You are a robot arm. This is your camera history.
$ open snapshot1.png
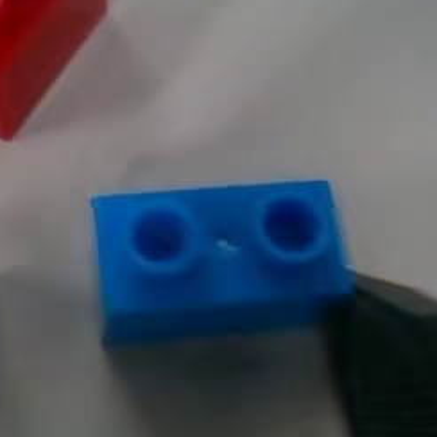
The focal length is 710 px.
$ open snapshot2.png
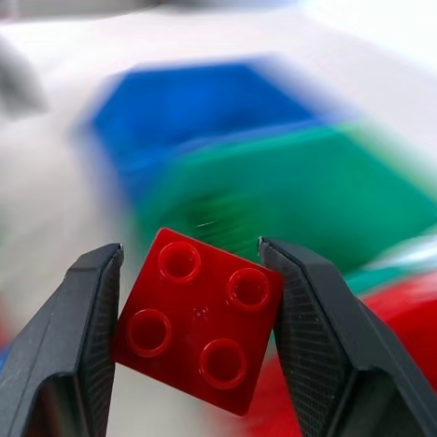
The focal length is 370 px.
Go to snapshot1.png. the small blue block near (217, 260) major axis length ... 3.3 centimetres.
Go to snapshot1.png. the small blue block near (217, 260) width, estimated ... 2.1 centimetres.
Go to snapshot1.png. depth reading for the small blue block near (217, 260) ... 9.3 centimetres.
